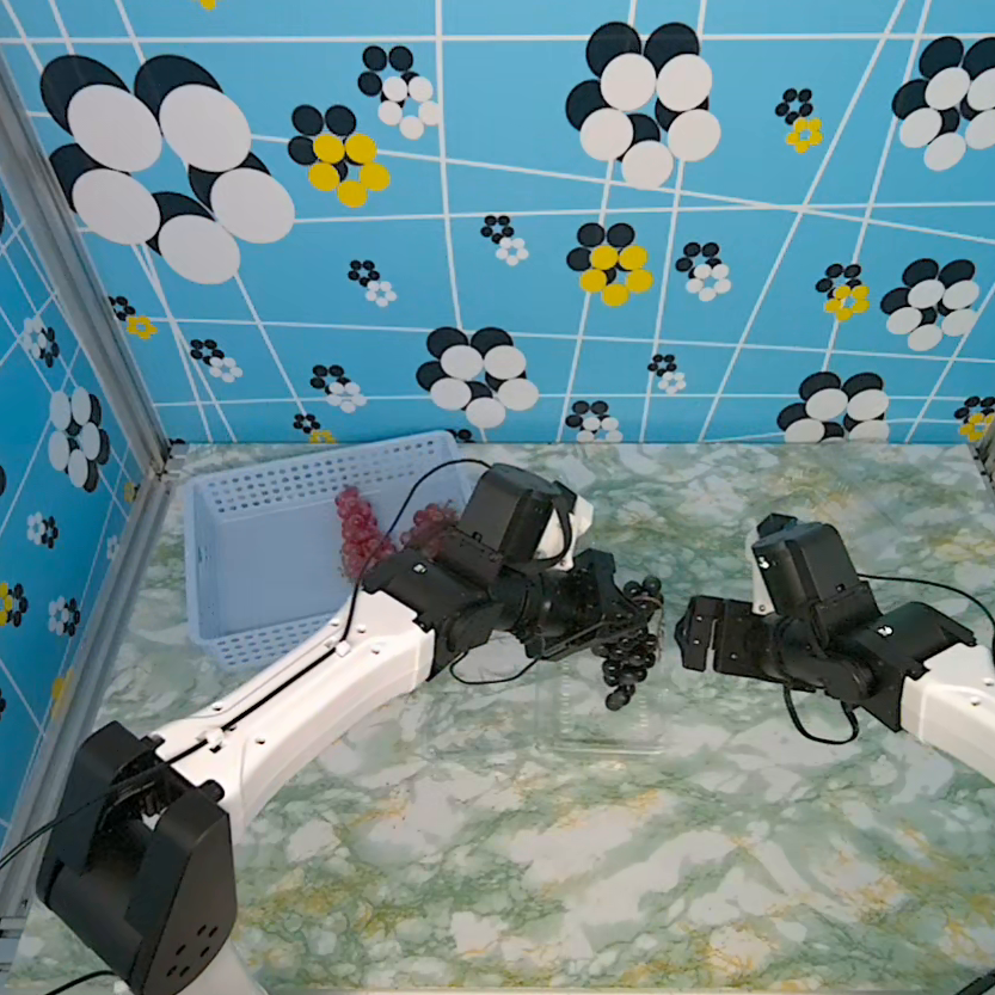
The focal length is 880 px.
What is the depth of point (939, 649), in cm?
58.3
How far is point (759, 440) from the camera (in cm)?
125.6
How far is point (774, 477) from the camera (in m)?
1.182
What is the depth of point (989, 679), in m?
0.552
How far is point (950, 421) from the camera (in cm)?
122.8
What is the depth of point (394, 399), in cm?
123.1
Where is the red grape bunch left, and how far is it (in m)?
(354, 511), 1.120 m
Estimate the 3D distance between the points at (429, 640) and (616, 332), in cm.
64.1
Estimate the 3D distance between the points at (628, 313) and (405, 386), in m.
0.315
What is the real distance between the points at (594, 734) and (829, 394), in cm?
58.4
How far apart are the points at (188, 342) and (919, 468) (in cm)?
99.7
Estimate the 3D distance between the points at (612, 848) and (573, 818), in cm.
4.8
